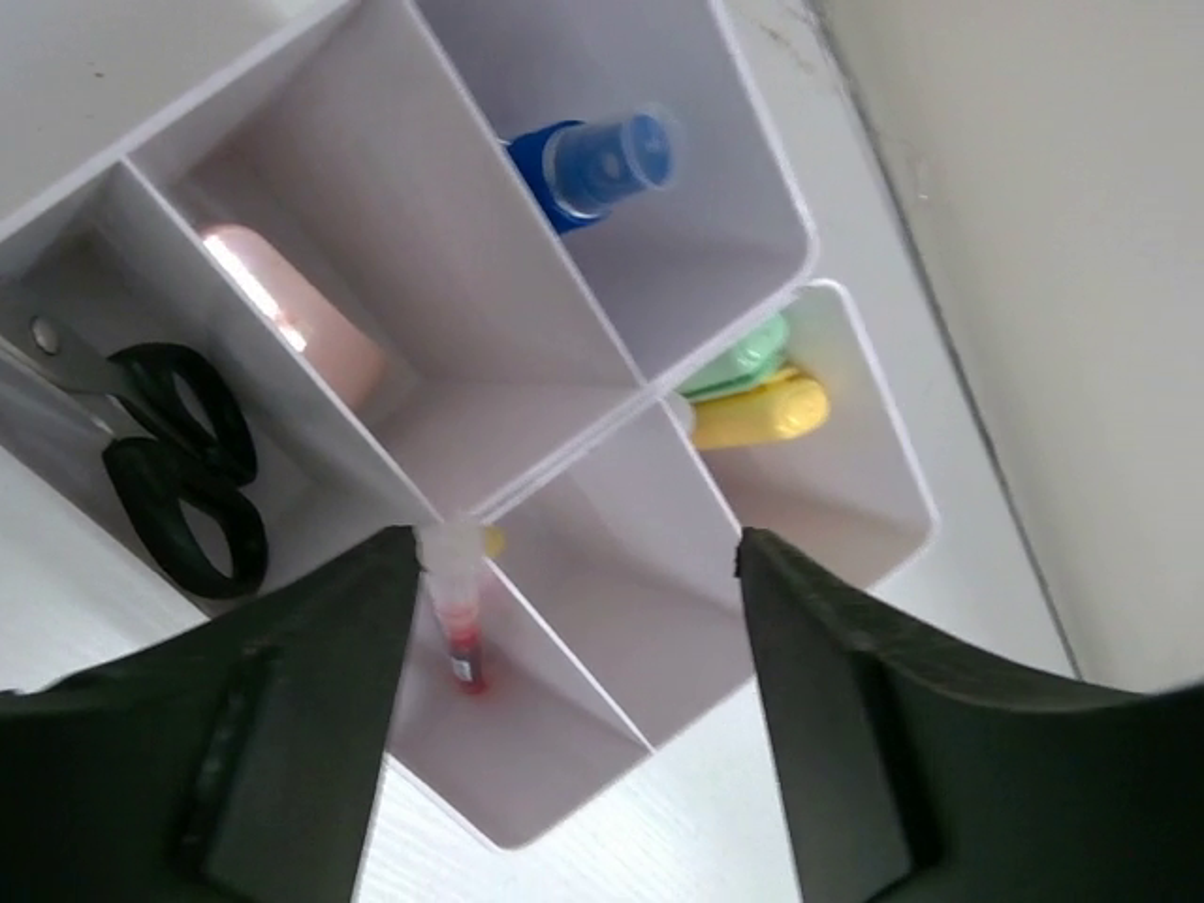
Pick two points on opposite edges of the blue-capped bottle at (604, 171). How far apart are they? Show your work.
Real size ≈ 1.6 cm
Edges: (587, 123), (616, 203)
Size in pixels = √((616 - 587)² + (203 - 123)²) = 85 px
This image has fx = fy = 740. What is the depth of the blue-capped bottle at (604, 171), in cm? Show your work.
Distance from the camera = focal length · real size / size in pixels = 740 · 1.6 / 85 = 13.9 cm
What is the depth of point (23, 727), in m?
0.050
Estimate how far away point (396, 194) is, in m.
0.173
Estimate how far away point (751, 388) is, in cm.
20.0
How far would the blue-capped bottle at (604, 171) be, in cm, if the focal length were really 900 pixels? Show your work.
Distance from the camera = focal length · real size / size in pixels = 900 · 1.6 / 85 = 16.9 cm
